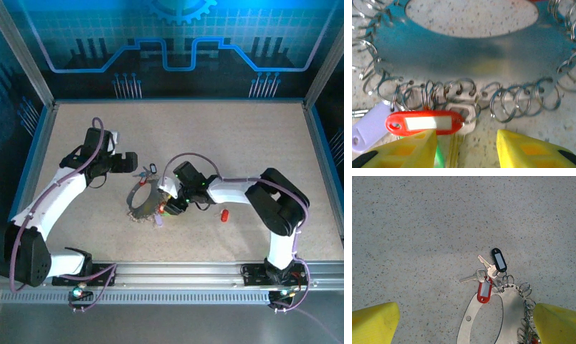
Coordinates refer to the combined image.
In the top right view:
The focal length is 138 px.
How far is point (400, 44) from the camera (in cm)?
11.8
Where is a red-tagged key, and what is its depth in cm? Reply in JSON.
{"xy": [425, 123], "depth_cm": 8.9}
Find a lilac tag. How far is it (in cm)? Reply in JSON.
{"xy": [369, 127], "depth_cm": 10.5}
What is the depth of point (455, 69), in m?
0.108
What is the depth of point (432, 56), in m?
0.113
